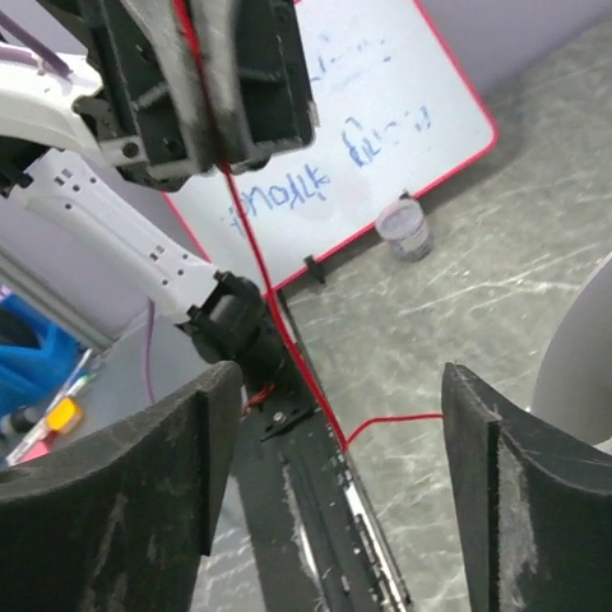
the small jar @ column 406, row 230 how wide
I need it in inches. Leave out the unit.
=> 3.0
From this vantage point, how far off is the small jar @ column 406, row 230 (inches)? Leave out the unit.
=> 26.4
